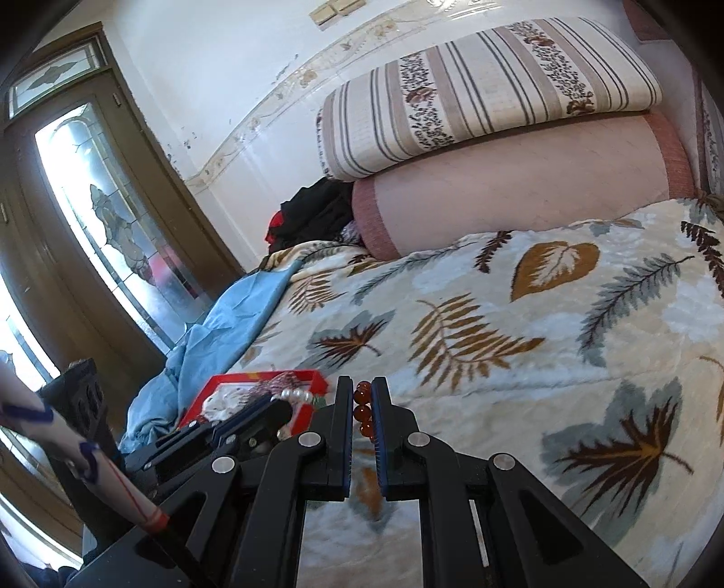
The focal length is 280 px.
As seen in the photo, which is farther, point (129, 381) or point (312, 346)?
point (129, 381)

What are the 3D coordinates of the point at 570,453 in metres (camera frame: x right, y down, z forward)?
(0.165, 0.109, 0.146)

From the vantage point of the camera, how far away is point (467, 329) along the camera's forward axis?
12.23 inches

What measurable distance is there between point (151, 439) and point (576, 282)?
2.427ft

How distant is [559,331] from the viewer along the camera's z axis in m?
0.234

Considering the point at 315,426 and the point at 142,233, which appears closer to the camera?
the point at 315,426

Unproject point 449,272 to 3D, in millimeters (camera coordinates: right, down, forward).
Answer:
(147, -64, 425)

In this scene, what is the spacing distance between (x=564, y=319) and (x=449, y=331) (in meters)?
0.142

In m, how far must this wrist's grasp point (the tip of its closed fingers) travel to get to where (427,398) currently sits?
0.165

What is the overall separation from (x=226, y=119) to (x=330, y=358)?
1.081 metres

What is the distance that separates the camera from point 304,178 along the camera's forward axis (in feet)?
3.008

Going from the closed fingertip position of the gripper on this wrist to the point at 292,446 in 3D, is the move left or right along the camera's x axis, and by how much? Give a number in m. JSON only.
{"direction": "left", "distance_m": 0.020}

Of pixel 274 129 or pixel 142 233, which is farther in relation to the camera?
pixel 142 233

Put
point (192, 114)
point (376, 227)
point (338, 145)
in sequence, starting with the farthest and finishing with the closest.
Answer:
point (192, 114)
point (376, 227)
point (338, 145)

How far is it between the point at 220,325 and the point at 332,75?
0.824 metres

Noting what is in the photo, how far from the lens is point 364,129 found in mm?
461

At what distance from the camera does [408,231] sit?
1.830 ft

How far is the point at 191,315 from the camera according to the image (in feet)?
3.668

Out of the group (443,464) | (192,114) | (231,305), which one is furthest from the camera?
(192,114)

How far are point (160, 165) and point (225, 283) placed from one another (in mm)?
710

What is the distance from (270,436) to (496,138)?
53.7 centimetres

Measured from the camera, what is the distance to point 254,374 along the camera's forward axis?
0.406 metres

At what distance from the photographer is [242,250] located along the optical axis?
1.315 metres

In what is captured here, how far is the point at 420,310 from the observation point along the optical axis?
0.384 metres

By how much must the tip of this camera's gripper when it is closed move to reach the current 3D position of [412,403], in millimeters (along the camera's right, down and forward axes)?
(55, 58, 145)

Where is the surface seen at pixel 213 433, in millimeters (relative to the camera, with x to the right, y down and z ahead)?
(-92, 78, 150)

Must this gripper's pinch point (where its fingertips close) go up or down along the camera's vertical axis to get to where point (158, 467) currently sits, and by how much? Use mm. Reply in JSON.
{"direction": "down", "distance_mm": 60}
